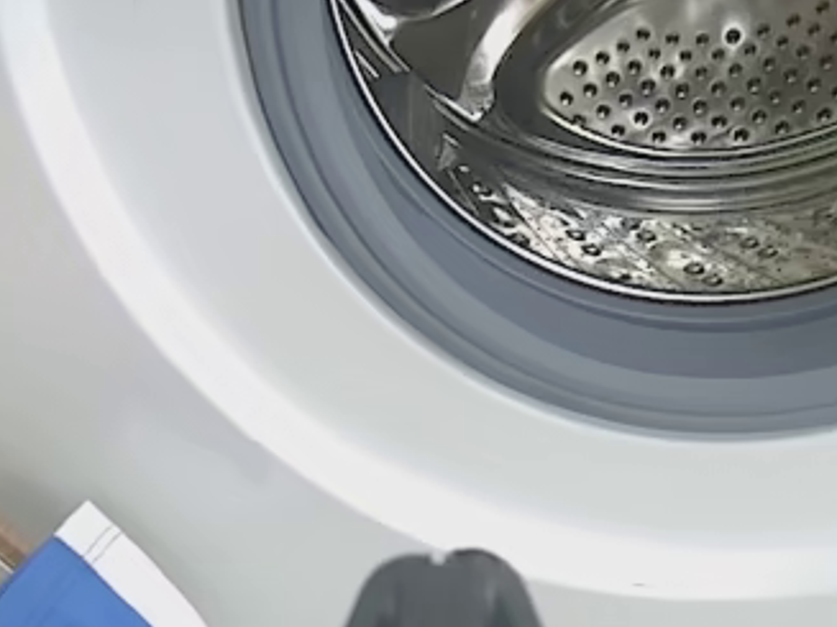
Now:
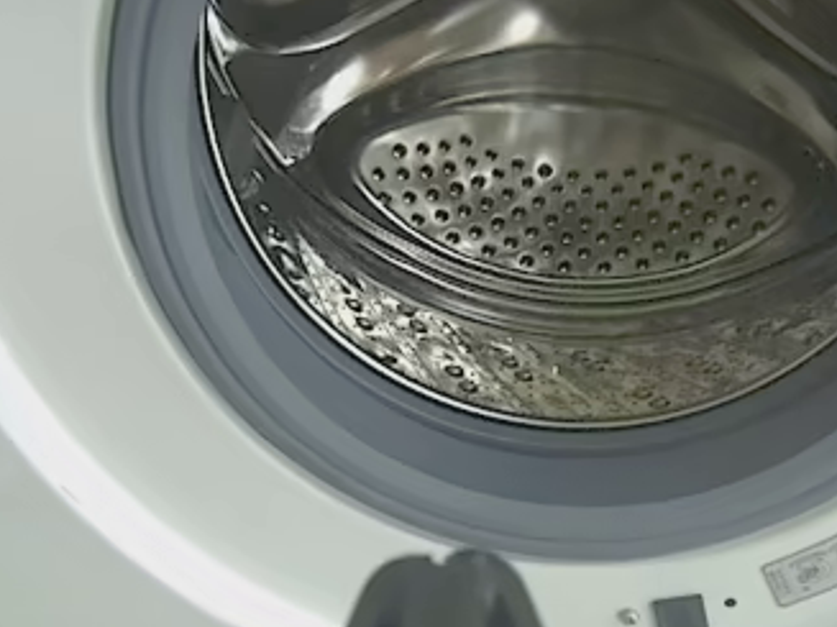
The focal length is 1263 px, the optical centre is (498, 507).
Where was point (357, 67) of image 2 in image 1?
[516, 0]
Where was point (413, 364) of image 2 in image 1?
[650, 274]
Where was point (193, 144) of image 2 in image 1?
[356, 127]
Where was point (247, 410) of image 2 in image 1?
[480, 363]
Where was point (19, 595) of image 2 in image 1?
[330, 596]
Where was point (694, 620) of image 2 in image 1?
out of view
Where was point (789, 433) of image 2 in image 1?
out of view
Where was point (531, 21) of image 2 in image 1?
out of view
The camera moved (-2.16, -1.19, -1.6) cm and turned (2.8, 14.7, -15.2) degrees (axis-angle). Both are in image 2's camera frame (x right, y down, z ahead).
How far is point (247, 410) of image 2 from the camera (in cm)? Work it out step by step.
Match in image 1: (480, 363)
Lens distortion: small
Without the rotation = (480, 363) rotated by (-2.8, -14.7, 15.2) degrees = (184, 378)
Shift in x = 184 − 247 = -63 px
Pixels from centre = 184 − 498 = -314 px
Depth = (focal length × move right − pixels from centre × move ahead) / shift = (1263 × (-2.16) − (-314) × (-1.6)) / (-63) = (-2728.08 − 502.4) / (-63) = -3230.48 / (-63) = 51.3 cm
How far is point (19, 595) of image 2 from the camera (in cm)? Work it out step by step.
Match in image 1: (330, 596)
Lens distortion: small
Without the rotation = (330, 596) rotated by (-2.8, -14.7, 15.2) degrees = (-45, 571)
Shift in x = -45 − 19 = -64 px
Pixels from centre = -45 − 498 = -543 px
Depth = (focal length × move right − pixels from centre × move ahead) / shift = (1263 × (-2.16) − (-543) × (-1.6)) / (-64) = (-2728.08 − 868.8) / (-64) = -3596.88 / (-64) = 56.2 cm
